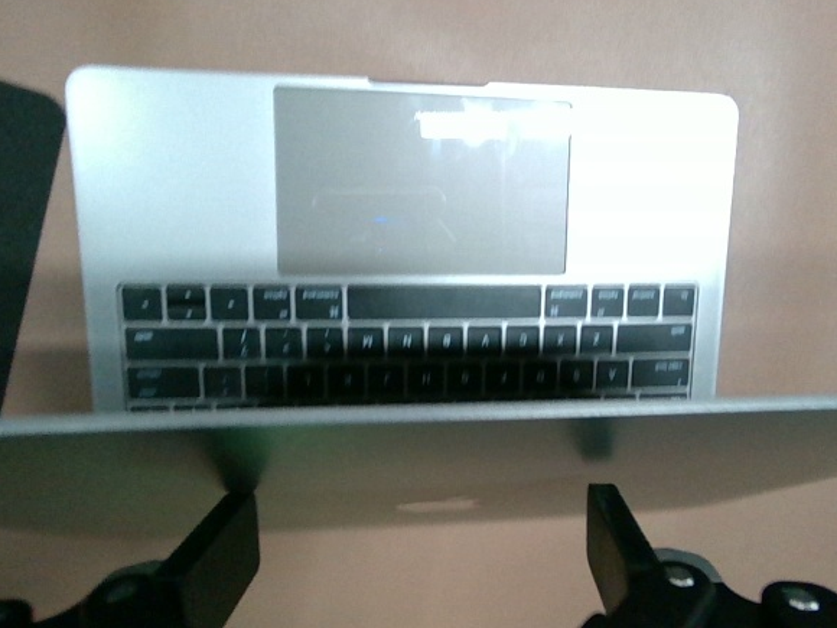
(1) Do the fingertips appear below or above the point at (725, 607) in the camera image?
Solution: above
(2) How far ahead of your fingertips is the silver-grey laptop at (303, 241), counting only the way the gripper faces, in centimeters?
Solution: 9.7
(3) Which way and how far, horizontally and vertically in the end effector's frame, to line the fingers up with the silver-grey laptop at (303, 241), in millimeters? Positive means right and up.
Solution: (-61, 75)
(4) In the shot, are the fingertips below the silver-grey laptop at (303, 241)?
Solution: yes
